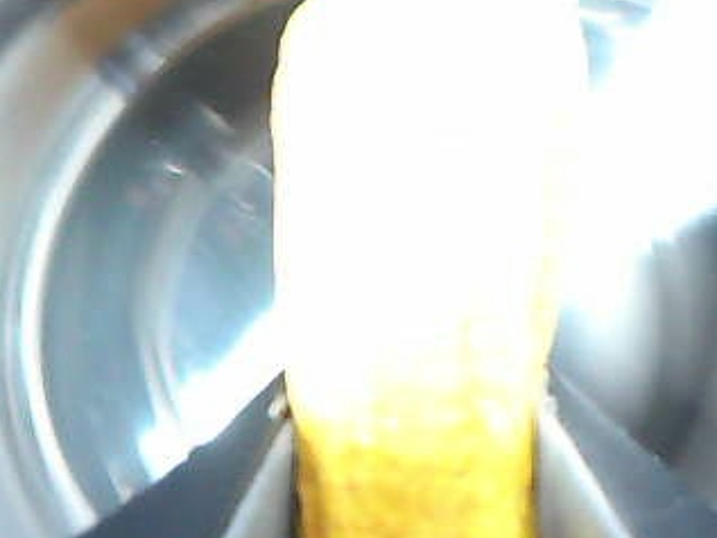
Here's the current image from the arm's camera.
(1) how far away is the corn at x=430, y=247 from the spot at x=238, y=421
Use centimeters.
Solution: 2.9 cm
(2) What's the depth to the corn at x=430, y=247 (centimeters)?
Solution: 11.1 cm
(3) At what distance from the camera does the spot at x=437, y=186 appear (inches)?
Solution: 4.4 in
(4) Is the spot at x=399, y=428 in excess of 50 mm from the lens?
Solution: yes
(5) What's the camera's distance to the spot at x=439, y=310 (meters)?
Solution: 0.112 m
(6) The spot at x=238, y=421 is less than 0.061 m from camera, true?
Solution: no
